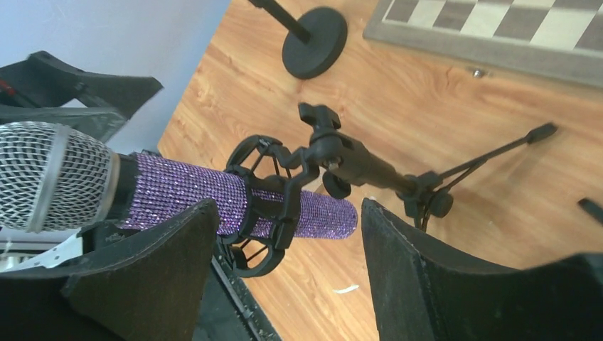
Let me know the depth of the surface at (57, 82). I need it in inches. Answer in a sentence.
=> The range from the camera to the surface at (57, 82) is 11.9 inches.
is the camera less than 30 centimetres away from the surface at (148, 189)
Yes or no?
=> Yes.
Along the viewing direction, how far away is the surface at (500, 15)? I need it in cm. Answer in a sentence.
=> The surface at (500, 15) lies at roughly 27.7 centimetres from the camera.
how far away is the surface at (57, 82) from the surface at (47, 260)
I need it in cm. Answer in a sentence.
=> Going straight from the surface at (47, 260) to the surface at (57, 82) covers 28.5 centimetres.
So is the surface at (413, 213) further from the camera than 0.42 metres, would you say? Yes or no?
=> No.
